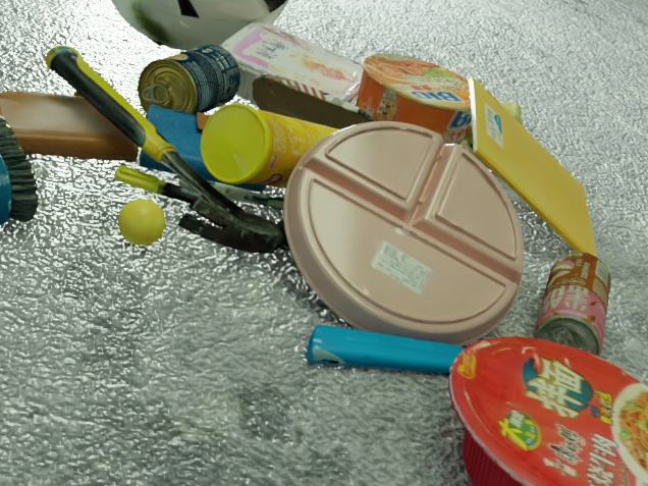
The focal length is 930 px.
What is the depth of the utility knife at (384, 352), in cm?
75.1
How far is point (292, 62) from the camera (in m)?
1.127
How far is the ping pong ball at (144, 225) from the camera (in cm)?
79.9
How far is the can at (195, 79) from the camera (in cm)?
106.6
